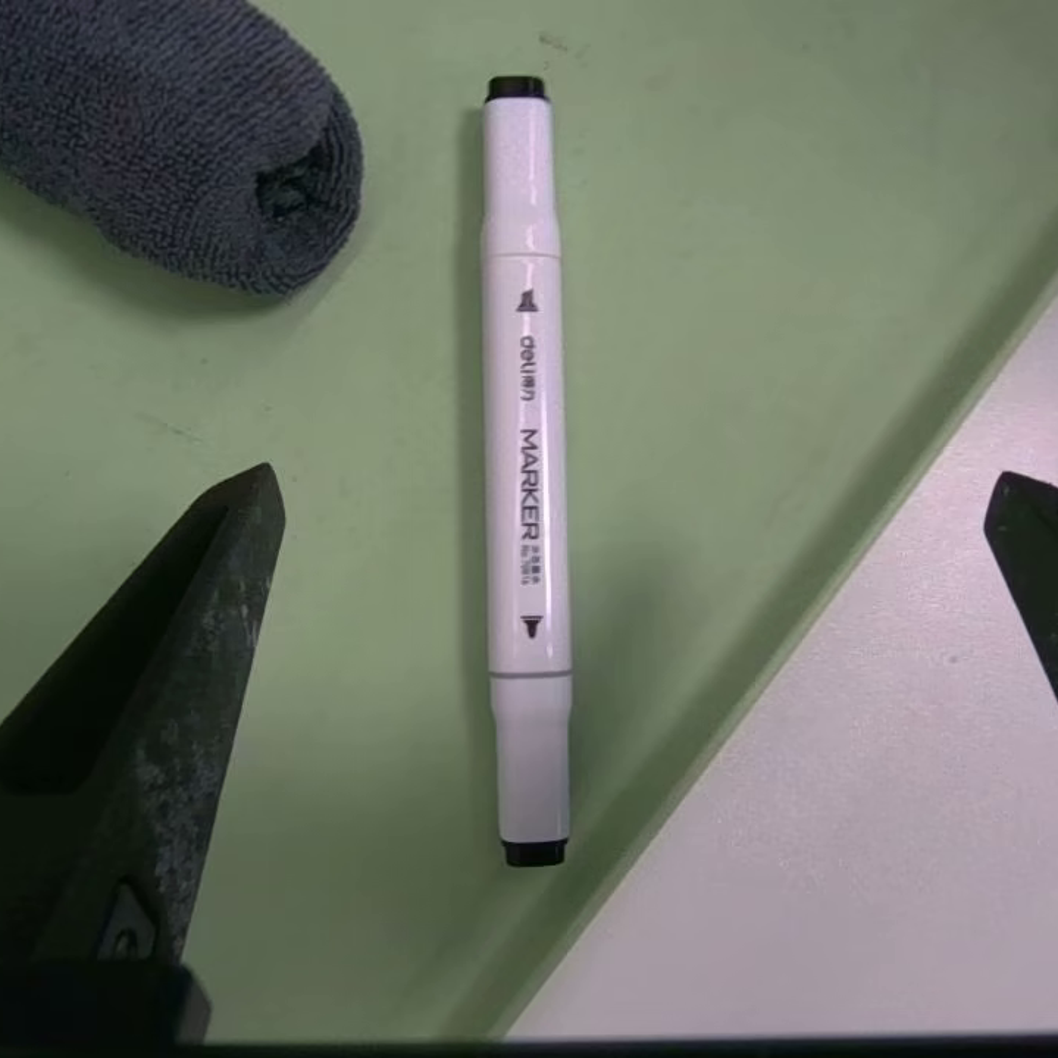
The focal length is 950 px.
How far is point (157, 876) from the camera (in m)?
0.08
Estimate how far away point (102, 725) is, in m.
0.08
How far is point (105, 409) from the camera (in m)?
0.19
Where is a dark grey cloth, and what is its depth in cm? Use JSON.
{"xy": [152, 108], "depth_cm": 14.5}
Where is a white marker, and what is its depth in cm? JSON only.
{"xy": [531, 626], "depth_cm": 17.8}
